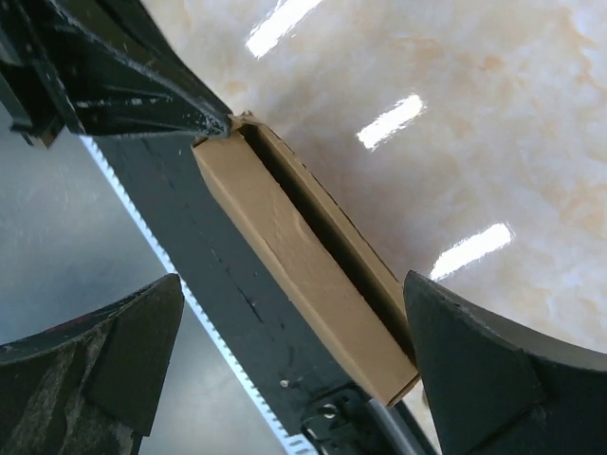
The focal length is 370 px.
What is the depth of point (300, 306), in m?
0.235
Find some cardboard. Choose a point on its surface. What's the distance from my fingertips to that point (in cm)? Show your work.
Where the fingertips would meet: pixel (294, 281), depth ≈ 14.9 cm
Cardboard: pixel (315, 253), depth ≈ 22.3 cm
Forward = object depth − fingertip depth = 22.3 − 14.9 = 7.4 cm
Right of the fingertips ≈ 1.1 cm
Down from the fingertips ≈ -0.6 cm
Distance = √(forward² + right² + down²) = √(7.4² + 1.1² + (-0.6)²) = 7.5 cm
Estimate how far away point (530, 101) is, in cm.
26.8
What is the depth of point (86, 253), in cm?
43.7
